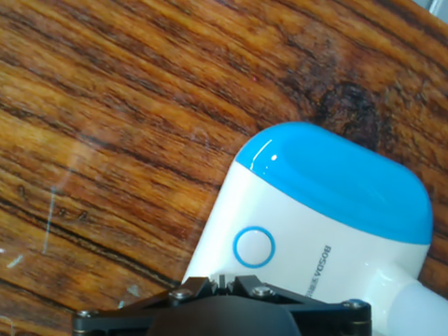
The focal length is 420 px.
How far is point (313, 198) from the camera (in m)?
0.266
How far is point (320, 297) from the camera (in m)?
0.271
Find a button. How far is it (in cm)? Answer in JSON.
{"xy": [254, 247], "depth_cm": 26.0}
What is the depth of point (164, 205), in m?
0.277
